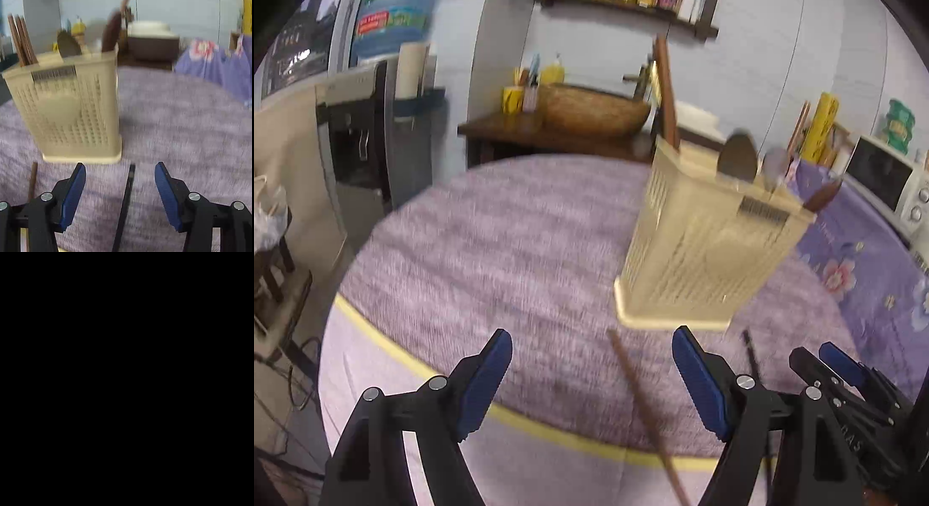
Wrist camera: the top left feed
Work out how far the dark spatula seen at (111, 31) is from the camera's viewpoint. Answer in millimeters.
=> 127 mm, roughly.
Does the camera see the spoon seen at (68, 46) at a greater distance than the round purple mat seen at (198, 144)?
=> no
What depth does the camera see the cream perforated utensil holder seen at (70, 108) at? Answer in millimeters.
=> It's roughly 175 mm from the lens.
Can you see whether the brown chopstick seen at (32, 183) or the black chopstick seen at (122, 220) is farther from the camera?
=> The brown chopstick, by depth.
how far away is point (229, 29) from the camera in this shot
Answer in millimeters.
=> The camera is 808 mm from point (229, 29).
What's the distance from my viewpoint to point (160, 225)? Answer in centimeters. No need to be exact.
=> Its depth is about 15 cm.
